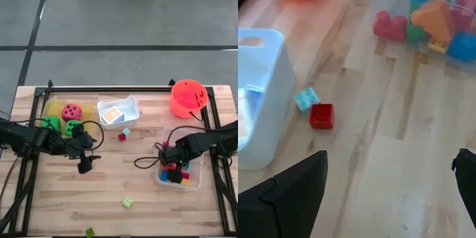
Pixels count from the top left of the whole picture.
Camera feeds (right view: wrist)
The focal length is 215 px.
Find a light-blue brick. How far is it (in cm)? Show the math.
Location: (306, 99)
Edge pixels: (298, 106), (316, 94)
Size in pixels = sqrt((316 - 298)^2 + (106 - 94)^2) = 22 px
Physical size: about 3.2 cm
Depth = focal length * physical size / size in pixels = 215 * 3.2 / 22 = 31.3 cm
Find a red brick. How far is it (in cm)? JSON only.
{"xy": [321, 115], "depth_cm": 31.7}
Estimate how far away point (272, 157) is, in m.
0.299
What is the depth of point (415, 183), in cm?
28.5
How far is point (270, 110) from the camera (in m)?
0.277
